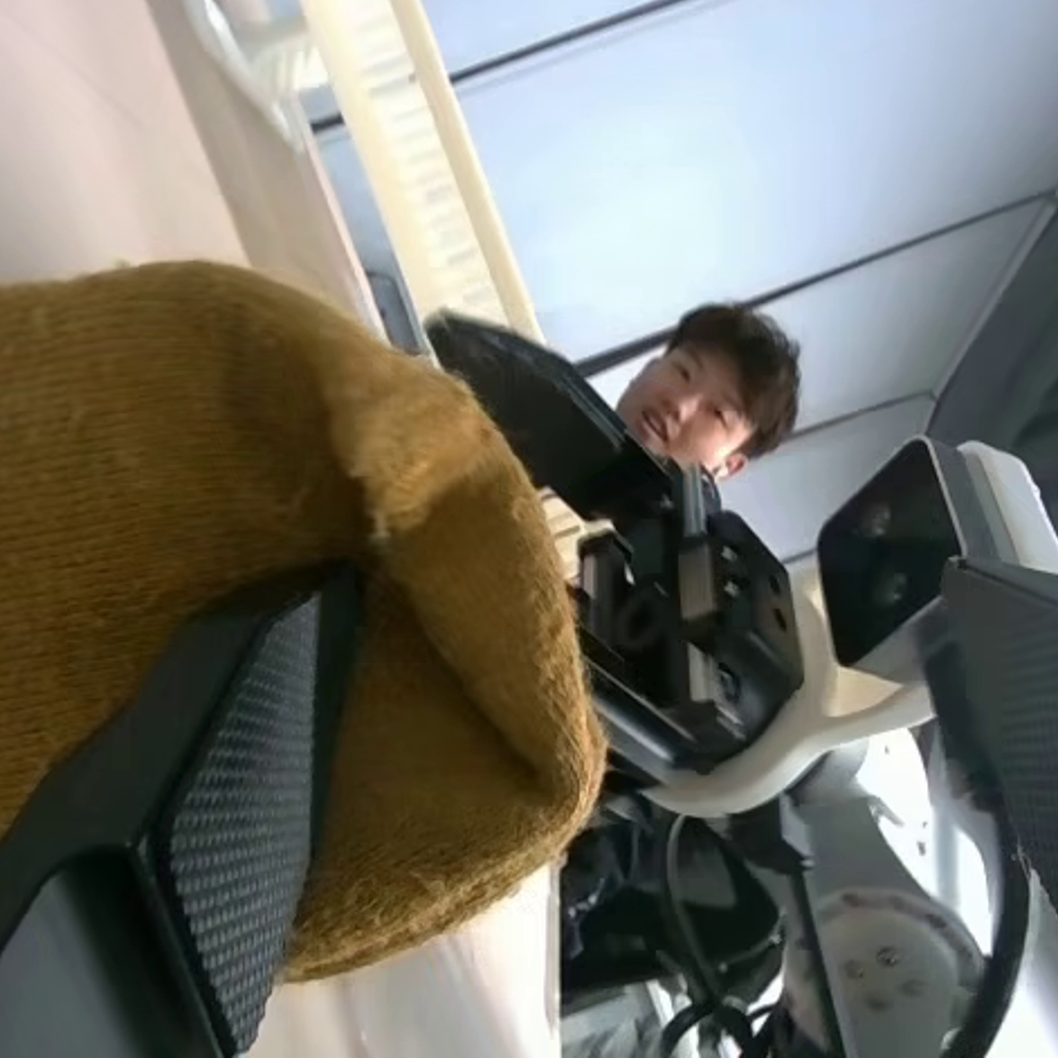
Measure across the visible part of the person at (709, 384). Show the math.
True span ~ 15.9 cm
Edge pixels: (666, 349), (779, 441)
Span in pixels = sqrt((779 - 666)**2 + (441 - 349)**2) = 146 px
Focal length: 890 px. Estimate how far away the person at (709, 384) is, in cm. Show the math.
Distance = focal length * true span / span in pixels = 890 * 15.9 / 146 = 96.9 cm
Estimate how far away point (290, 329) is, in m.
0.093
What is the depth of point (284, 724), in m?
0.077
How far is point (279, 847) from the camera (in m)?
0.075
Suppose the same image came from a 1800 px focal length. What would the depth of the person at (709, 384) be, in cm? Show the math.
Distance = focal length * true span / span in pixels = 1800 * 15.9 / 146 = 196.0 cm
